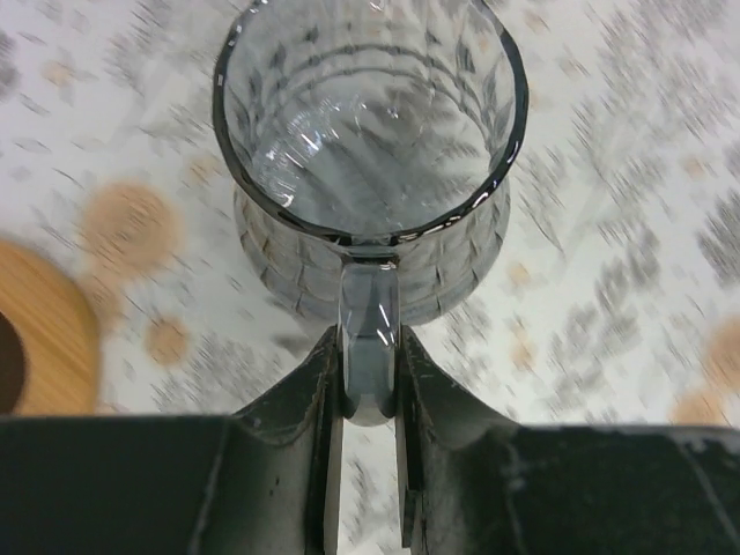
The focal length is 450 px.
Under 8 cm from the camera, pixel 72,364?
No
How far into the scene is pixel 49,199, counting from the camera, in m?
0.207 m or so.
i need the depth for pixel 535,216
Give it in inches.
The camera is 8.9 in from pixel 535,216.
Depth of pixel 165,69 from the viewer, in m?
That's 0.209 m.
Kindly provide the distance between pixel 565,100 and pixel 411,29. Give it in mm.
Roughly 122 mm.
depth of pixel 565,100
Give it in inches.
It's about 8.8 in away.
